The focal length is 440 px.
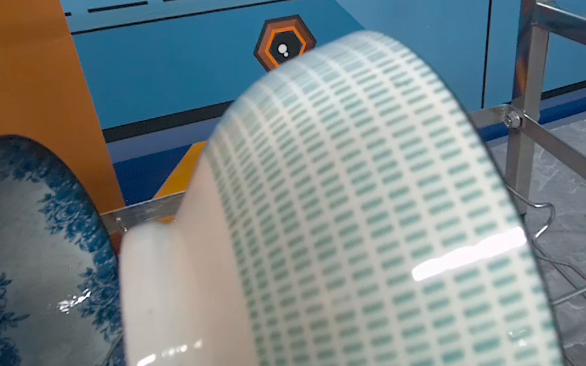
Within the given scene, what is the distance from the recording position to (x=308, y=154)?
0.071 metres

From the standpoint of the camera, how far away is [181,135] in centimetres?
34.1

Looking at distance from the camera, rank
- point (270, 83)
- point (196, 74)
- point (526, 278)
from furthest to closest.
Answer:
point (196, 74) → point (270, 83) → point (526, 278)

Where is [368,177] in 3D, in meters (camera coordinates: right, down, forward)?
(0.011, -0.001, 0.065)

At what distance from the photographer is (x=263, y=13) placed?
31.1 centimetres

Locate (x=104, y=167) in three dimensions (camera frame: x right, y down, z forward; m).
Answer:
(-0.131, -0.013, 0.336)

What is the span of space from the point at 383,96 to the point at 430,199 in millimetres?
18

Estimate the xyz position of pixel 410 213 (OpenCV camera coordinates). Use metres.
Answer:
(0.017, 0.004, 0.062)

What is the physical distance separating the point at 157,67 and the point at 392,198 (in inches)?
11.04

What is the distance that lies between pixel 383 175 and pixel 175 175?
30.8 cm

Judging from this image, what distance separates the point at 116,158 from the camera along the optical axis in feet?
1.104

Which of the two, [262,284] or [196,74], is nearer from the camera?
[262,284]

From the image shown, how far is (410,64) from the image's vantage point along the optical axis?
70mm

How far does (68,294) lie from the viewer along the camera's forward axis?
8.83 inches

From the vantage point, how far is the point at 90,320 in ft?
0.742

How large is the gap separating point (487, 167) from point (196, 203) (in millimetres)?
51

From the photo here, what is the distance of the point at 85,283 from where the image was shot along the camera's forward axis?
228mm

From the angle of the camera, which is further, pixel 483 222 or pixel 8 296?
pixel 8 296

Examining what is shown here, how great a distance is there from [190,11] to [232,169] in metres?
0.249

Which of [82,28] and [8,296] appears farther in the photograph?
[82,28]

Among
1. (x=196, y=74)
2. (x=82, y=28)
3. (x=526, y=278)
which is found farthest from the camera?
(x=196, y=74)

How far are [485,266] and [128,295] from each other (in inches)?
2.26

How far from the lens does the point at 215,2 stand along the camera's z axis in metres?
0.299
